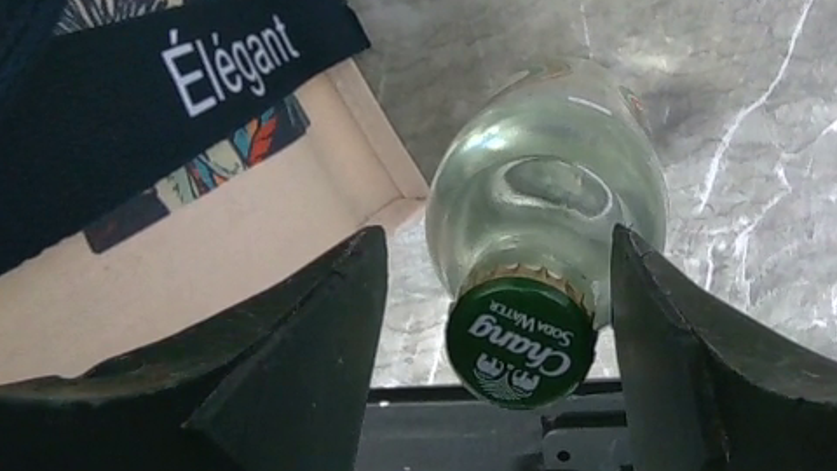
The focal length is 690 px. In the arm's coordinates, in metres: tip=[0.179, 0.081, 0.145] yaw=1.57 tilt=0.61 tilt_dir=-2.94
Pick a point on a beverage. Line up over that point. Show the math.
Beverage: at (553, 166)
Spot straight below the gripper: (494, 243)
Offset right in the image ~ 0.011 m
Offset up in the image ~ 0.013 m
Image right, in the arm's axes = (cos(yaw), sin(yaw)) = (cos(1.57), sin(1.57)) = (0.001, 1.000)
Image up, in the arm's axes = (-sin(yaw), cos(yaw)) = (-1.000, 0.001)
Move = offset right * image right + offset up * image up = 0.011 * (0.001, 1.000) + 0.013 * (-1.000, 0.001) = (-0.013, 0.011) m
Goal = tip + move = (0.179, 0.081) + (-0.013, 0.011) = (0.166, 0.092) m
Length of the move = sqrt((-0.013)**2 + 0.011**2) = 0.017 m
Lined up to begin with (within 0.02 m)? 0.017 < 0.02, so yes
